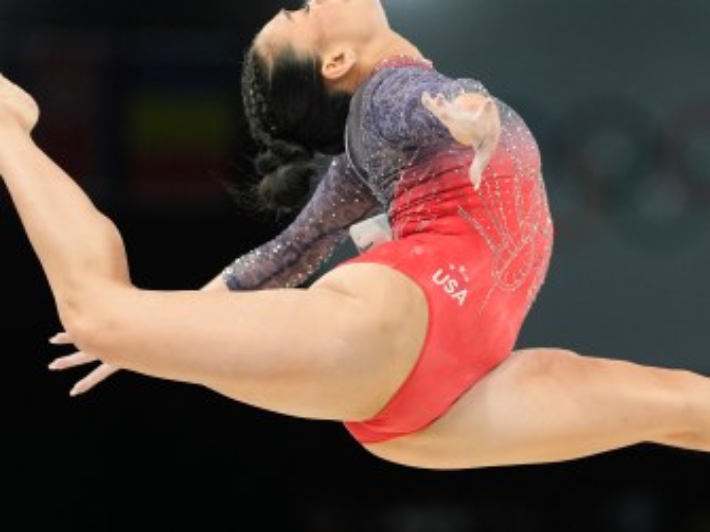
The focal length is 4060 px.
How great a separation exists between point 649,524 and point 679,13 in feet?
10.00

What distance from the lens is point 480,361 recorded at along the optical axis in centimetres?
692

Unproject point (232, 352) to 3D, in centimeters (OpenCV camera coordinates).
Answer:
(-19, 14, 641)

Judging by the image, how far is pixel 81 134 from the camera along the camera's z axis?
15.6 meters

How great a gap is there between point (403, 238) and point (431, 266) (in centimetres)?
18

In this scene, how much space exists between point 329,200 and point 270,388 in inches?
43.6

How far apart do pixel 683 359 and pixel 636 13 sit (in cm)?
139

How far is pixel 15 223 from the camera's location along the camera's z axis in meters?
17.0

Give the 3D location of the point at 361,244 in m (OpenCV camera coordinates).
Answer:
(0.01, -0.04, 7.51)

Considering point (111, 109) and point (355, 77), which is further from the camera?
point (111, 109)

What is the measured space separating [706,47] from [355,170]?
8.33 m

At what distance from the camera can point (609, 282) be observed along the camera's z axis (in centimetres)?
1582

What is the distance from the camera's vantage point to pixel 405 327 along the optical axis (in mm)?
6654

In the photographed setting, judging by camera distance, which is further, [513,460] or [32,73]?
[32,73]

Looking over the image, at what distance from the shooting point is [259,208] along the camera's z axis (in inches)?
308

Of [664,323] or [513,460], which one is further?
[664,323]

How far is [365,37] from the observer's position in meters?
7.19

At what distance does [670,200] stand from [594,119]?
17.9 inches

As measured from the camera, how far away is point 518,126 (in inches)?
282

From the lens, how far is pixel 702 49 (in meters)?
15.6

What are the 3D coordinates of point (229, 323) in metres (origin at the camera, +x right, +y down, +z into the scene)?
(-0.20, 0.09, 6.44)
